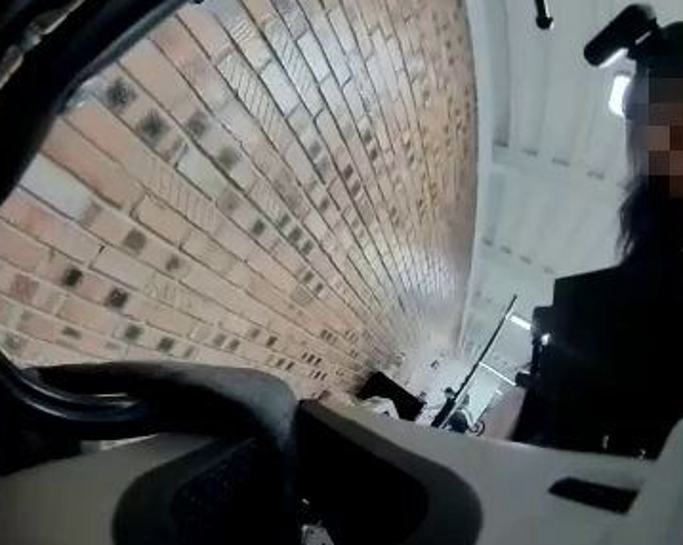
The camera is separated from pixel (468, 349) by 4.25 m.
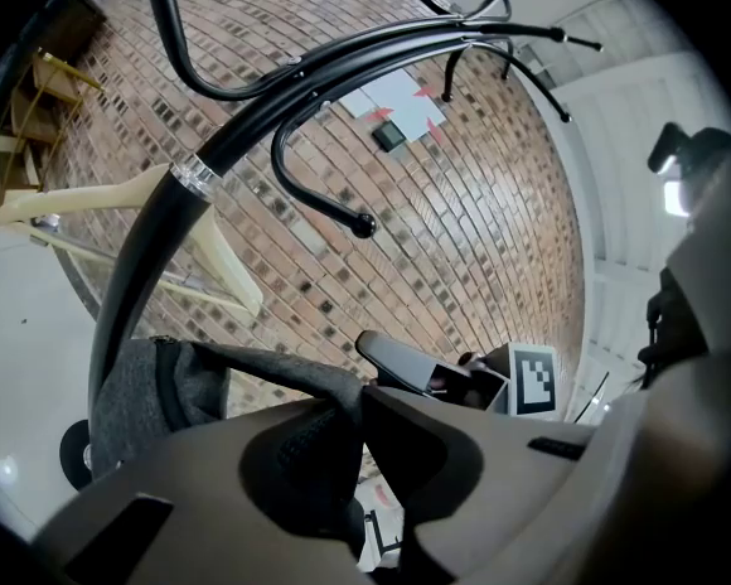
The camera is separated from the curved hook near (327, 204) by 0.13 m.
